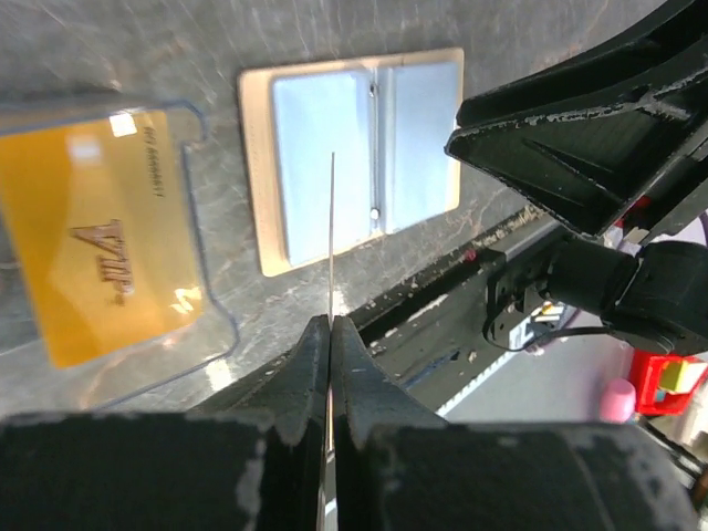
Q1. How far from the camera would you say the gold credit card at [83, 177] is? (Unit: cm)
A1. It's about 16 centimeters away.

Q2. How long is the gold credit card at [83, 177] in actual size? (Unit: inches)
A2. 3 inches or so.

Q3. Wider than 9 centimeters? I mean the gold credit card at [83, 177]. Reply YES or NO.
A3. NO

